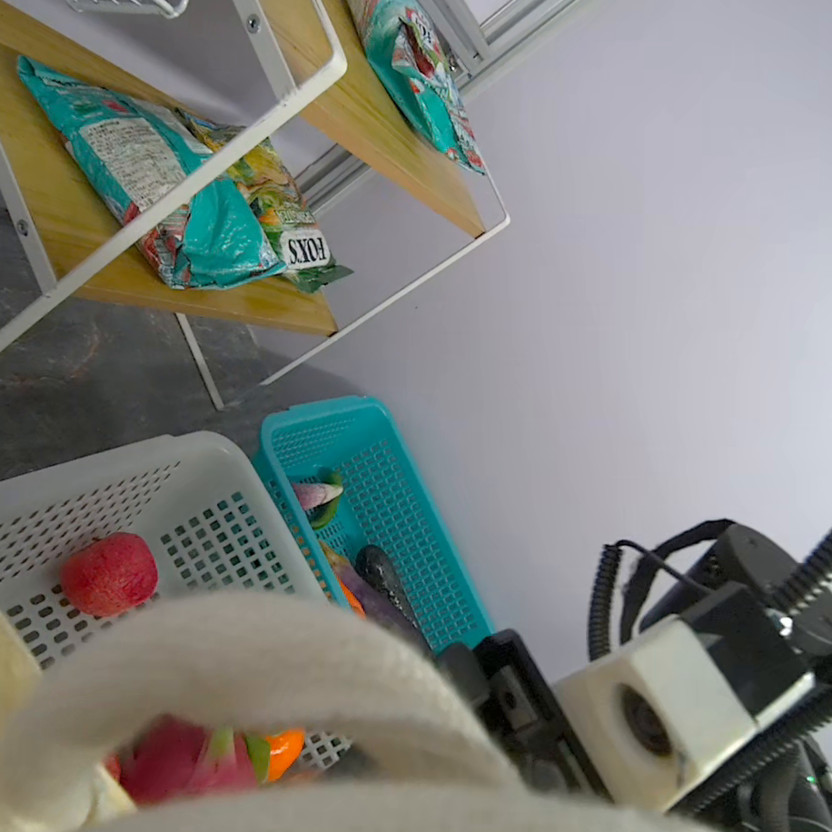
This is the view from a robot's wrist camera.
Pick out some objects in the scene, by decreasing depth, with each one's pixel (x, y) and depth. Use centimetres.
1. teal plastic basket: [386, 503]; 77.0 cm
2. red fruit: [117, 573]; 41.2 cm
3. teal snack bag: [132, 152]; 38.4 cm

